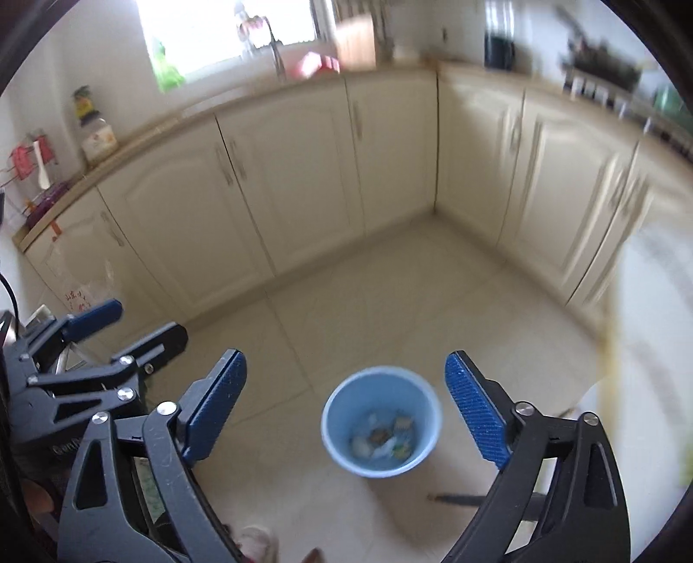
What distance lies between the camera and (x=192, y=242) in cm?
78.1

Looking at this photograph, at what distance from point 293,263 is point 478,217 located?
81.0cm

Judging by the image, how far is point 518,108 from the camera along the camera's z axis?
23.40 inches

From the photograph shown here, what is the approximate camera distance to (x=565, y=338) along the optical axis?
0.696 m

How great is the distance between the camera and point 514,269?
3.161ft

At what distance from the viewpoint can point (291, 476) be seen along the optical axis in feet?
1.873

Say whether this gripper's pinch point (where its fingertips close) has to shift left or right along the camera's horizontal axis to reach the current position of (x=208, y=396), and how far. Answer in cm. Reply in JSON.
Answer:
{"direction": "left", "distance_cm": 4.6}

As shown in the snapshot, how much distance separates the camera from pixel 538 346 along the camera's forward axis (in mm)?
712

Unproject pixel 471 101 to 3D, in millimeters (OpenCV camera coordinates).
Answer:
(468, -649, 743)

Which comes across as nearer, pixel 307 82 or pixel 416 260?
pixel 307 82

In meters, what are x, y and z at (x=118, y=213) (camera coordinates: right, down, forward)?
(-0.688, -0.199, 0.583)

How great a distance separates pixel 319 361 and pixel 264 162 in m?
0.655

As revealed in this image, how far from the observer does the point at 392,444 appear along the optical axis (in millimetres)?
557

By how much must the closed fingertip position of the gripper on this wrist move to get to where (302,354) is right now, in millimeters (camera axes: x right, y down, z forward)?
(-139, 215, 732)

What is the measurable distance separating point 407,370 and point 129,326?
106.1 centimetres

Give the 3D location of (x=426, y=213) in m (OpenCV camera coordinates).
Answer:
(0.408, -0.322, 1.251)

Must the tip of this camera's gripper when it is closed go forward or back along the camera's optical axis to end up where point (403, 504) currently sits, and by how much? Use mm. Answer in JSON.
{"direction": "forward", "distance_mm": 354}

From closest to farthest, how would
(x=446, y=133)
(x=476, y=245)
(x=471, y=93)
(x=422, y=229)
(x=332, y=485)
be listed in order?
(x=332, y=485)
(x=471, y=93)
(x=446, y=133)
(x=476, y=245)
(x=422, y=229)

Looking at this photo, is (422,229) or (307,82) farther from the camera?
(422,229)

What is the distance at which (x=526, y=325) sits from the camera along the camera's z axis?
779mm

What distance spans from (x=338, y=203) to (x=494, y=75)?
76.4 cm

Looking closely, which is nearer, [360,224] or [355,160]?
[355,160]

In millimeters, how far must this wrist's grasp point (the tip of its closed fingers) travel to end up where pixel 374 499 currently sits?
652

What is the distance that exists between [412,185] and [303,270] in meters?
0.600

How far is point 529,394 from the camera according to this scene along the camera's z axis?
0.613m

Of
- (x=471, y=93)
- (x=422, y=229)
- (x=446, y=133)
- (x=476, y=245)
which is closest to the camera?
(x=471, y=93)

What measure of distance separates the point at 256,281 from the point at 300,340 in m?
0.303
